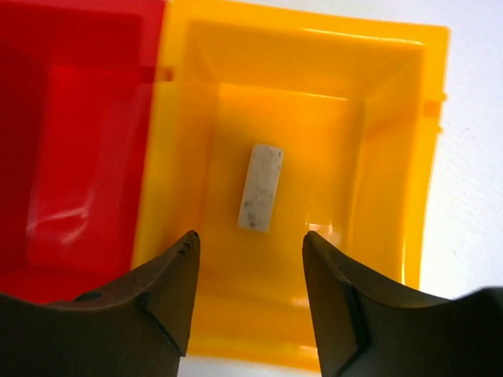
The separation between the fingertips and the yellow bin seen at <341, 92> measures 10.3 cm.
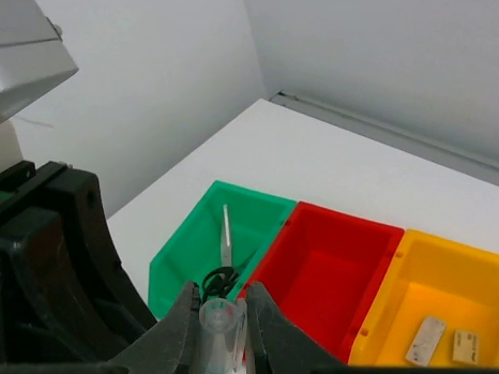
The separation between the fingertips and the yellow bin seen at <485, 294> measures 36.4 cm.
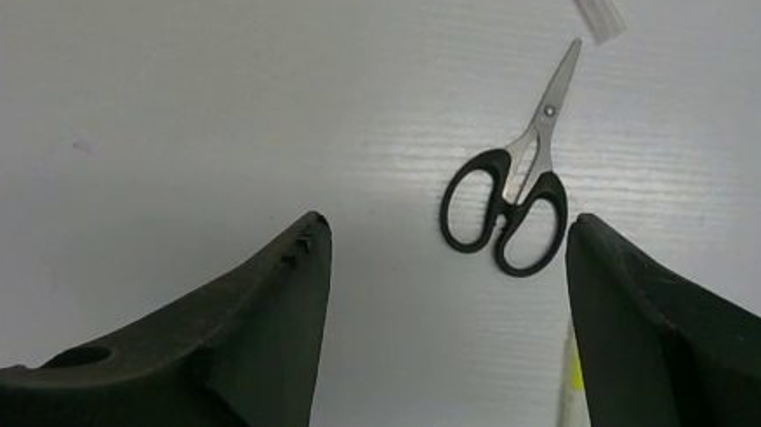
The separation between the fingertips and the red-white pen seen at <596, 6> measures 21.3 cm.
